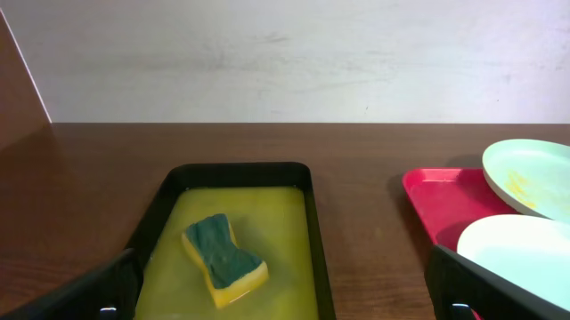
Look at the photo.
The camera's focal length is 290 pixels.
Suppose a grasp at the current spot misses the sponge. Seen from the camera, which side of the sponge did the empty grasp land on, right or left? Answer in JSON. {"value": "right"}
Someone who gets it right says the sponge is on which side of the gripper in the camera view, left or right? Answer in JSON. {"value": "left"}
